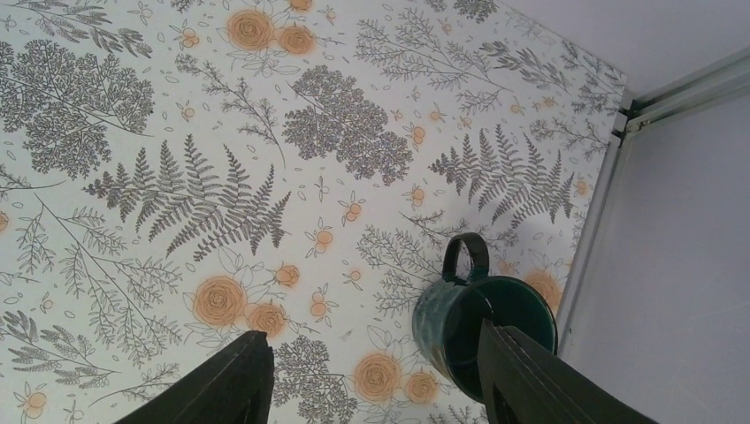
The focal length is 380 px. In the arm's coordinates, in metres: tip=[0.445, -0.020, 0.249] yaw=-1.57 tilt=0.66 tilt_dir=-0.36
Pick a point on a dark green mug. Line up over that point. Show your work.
Dark green mug: at (451, 295)
Where the gripper would land: (315, 300)
Gap right in the image: about 0.091 m
Gap up in the image: about 0.006 m
Image right, in the arm's axes = (cos(yaw), sin(yaw)) = (cos(-1.57), sin(-1.57)) = (0.001, -1.000)
Image up, in the arm's axes = (-sin(yaw), cos(yaw)) = (1.000, 0.001)
Move = gap right * image right + gap up * image up = 0.091 * (0.001, -1.000) + 0.006 * (1.000, 0.001) = (0.006, -0.091) m
New position = tip + move = (0.445, -0.020) + (0.006, -0.091) = (0.451, -0.111) m
Length of the move = sqrt(0.006^2 + (-0.091)^2) = 0.091 m
Already lined up (within 0.02 m)? 0.091 >= 0.02, so no
